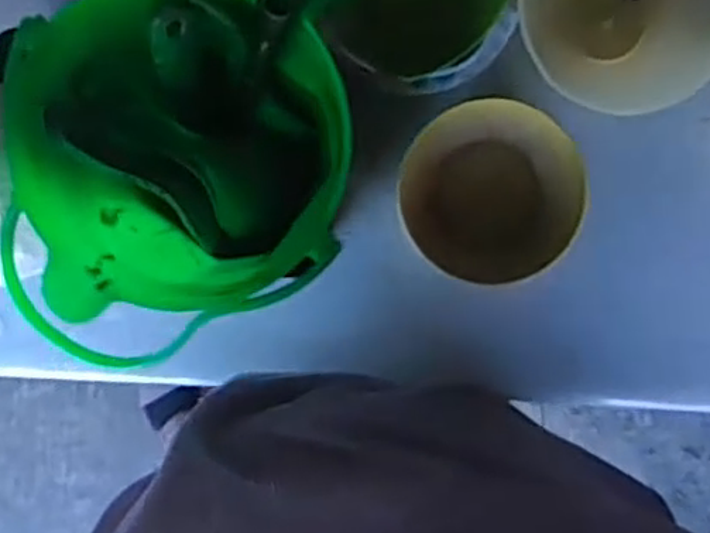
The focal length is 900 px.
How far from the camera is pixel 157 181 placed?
0.52 meters

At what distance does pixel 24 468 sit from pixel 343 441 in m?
1.12

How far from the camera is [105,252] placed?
450mm

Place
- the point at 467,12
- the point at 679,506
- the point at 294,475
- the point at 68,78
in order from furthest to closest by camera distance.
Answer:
the point at 679,506, the point at 467,12, the point at 68,78, the point at 294,475

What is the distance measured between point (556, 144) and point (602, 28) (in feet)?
0.36

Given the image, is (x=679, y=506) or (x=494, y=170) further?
(x=679, y=506)

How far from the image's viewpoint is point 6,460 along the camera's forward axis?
4.418 ft

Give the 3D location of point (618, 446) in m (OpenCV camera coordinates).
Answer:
(0.397, 0.271, 1.358)

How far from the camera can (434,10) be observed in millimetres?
579

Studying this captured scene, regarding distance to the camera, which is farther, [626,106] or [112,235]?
[626,106]

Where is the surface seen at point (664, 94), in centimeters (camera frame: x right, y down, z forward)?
(21.1, -11.7, 62.2)

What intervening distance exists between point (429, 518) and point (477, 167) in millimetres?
358

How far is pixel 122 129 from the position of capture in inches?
18.81

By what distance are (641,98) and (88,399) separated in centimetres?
99.0

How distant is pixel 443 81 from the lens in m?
0.61

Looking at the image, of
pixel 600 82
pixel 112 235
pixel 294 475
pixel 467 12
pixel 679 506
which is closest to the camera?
pixel 294 475

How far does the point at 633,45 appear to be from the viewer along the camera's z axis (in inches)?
24.49

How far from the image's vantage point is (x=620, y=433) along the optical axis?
1358mm

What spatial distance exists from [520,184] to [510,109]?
5.6 centimetres

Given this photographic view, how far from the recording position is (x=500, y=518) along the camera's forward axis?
0.29 meters

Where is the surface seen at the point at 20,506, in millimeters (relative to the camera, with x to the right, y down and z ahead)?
(-511, 367, 1345)

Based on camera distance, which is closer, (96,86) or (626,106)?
(96,86)

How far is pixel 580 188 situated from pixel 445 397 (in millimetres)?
201
